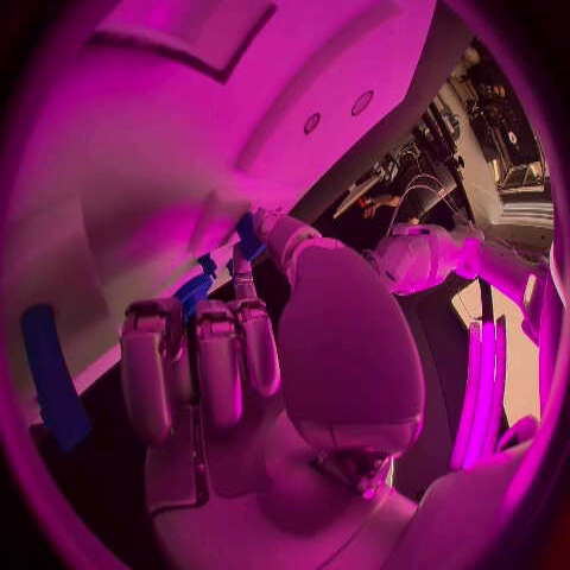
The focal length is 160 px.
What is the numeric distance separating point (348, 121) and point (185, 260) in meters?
0.17

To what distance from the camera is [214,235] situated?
0.11 m

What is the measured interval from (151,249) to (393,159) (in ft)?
4.58

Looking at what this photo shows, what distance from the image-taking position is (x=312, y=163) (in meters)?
0.14

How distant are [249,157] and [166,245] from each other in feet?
0.22

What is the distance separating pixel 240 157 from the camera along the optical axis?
7.6 cm

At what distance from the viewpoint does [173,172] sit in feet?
0.17

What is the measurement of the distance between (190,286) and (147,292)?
5.6 cm

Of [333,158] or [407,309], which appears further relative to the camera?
[407,309]

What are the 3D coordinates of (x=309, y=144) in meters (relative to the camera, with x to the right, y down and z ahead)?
(0.021, -0.082, 0.099)

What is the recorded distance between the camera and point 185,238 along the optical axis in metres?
0.10

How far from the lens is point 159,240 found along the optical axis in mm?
77

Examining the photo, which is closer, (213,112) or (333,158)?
(213,112)

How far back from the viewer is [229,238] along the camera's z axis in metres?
0.14

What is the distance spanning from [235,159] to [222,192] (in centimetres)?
1.9

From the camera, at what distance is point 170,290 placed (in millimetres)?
141

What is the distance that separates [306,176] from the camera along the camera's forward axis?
0.15 metres

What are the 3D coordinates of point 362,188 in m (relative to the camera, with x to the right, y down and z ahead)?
(0.720, -0.678, 1.198)

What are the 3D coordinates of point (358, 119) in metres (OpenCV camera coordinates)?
(0.068, -0.117, 0.102)

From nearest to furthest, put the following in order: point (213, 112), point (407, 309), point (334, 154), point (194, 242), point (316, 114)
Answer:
1. point (213, 112)
2. point (316, 114)
3. point (194, 242)
4. point (334, 154)
5. point (407, 309)

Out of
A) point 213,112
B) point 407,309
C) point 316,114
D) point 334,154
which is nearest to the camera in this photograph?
point 213,112

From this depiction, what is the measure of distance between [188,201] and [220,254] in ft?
0.34
